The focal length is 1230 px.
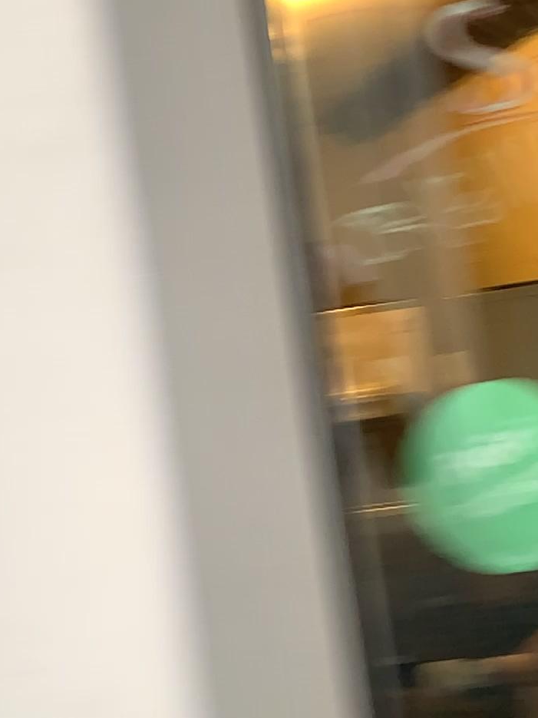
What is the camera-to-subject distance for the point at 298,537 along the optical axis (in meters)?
1.54

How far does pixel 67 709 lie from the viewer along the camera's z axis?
154 centimetres

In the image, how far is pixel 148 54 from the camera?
147 centimetres

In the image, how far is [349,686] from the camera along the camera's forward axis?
181 centimetres

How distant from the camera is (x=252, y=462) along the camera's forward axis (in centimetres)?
151

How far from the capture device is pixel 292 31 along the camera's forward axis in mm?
4550

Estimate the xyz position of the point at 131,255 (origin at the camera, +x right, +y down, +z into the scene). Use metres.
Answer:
(-0.17, -0.13, 1.50)

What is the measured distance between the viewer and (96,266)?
4.95 ft

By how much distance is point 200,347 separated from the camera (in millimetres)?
1488

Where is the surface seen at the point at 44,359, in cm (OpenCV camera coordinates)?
(-27, 0, 152)

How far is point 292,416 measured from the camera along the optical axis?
1.62 m
